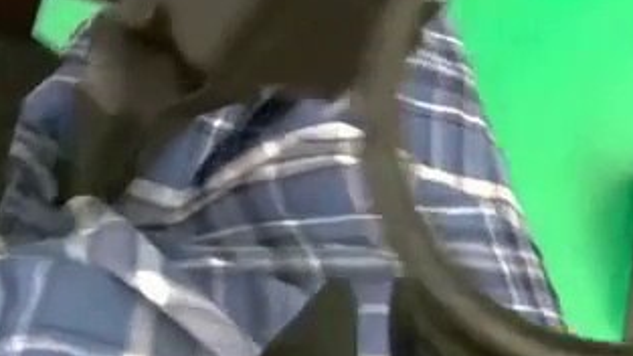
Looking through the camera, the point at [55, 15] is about 13in away.
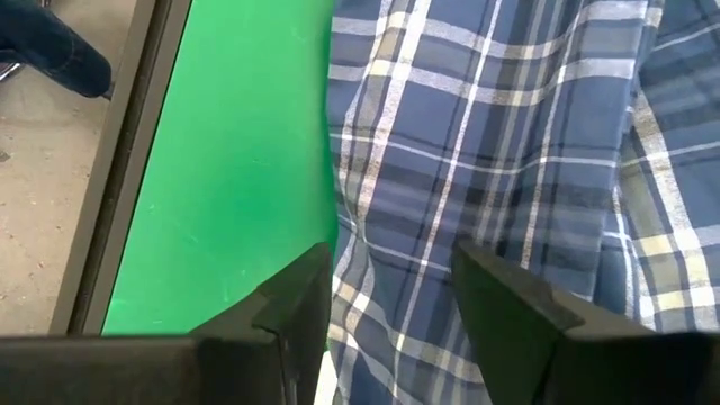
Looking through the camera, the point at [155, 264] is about 6in away.
